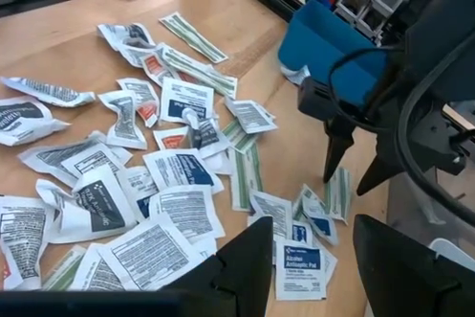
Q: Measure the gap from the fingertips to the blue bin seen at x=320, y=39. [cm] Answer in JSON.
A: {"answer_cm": 37.6}
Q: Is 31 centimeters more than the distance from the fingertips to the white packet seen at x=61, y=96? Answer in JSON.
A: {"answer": true}
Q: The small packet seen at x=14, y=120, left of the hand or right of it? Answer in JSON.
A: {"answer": "left"}
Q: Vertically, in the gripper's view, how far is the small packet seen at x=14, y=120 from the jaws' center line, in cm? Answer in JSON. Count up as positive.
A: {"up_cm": 1.5}
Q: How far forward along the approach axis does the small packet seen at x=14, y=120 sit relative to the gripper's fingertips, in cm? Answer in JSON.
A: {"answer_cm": 12.0}
